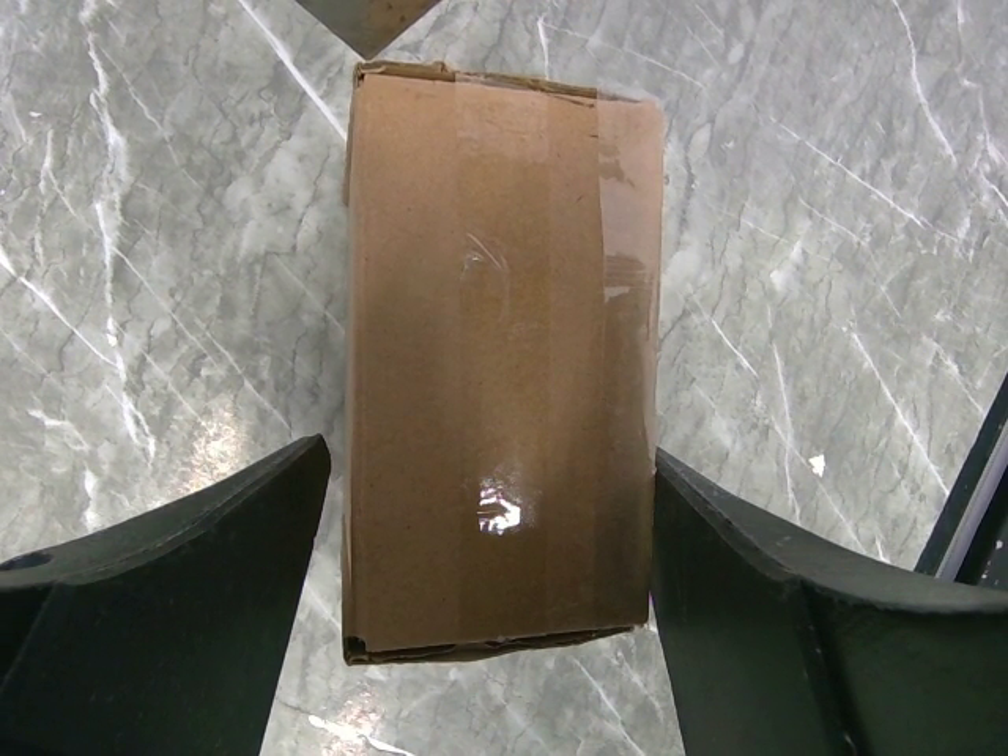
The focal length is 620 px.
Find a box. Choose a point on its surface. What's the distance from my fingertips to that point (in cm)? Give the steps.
Where the fingertips would meet: pixel (477, 455), depth ≈ 14.9 cm
Box: pixel (506, 192), depth ≈ 11.6 cm
Forward = object depth - fingertip depth = 11.6 - 14.9 = -3.3 cm
Right of the fingertips ≈ 0.7 cm
Down from the fingertips ≈ -5.3 cm
Total distance = √(forward² + right² + down²) = √((-3.3)² + 0.7² + (-5.3)²) = 6.3 cm
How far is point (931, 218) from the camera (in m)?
0.27
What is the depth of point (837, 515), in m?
0.27
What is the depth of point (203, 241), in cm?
19.7
